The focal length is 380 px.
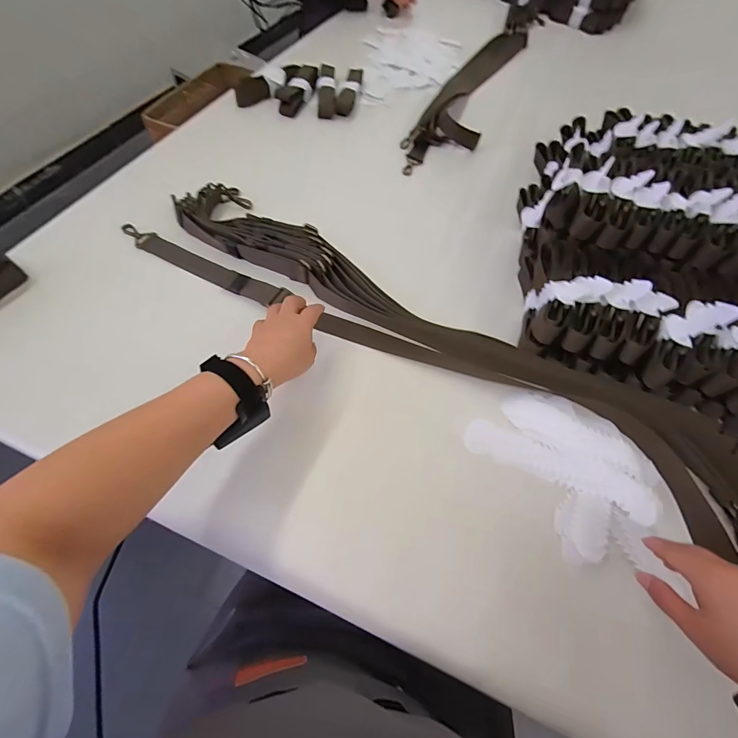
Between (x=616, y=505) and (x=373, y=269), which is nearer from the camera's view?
(x=616, y=505)

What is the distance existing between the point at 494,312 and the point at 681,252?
29.2cm

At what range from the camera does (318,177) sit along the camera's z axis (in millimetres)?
767

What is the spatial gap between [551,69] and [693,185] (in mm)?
727

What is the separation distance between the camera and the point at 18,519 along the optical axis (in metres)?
0.241

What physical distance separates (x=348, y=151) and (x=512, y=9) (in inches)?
38.09

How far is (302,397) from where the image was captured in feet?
1.618

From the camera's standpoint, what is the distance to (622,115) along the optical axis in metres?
0.751

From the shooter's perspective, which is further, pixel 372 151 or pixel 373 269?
pixel 372 151

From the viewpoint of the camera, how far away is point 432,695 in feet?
1.552

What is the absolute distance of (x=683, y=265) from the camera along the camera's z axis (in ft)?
1.915

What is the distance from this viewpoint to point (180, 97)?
1176mm

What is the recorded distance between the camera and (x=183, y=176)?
0.711m

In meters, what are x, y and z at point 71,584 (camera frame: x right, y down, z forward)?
(-0.197, 0.143, 0.250)

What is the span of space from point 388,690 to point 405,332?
0.430 metres

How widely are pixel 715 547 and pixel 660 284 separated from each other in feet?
1.167

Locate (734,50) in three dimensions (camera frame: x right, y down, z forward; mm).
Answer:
(1138, -994, 1177)

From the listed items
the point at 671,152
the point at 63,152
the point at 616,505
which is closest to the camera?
the point at 616,505

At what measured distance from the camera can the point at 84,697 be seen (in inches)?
14.54

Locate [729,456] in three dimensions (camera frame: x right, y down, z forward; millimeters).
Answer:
(462, 112, 484)

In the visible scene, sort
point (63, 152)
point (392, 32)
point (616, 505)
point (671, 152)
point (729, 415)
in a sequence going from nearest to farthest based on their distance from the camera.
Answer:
1. point (616, 505)
2. point (729, 415)
3. point (671, 152)
4. point (392, 32)
5. point (63, 152)

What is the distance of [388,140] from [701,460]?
32.68 inches

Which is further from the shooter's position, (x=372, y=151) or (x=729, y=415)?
(x=372, y=151)
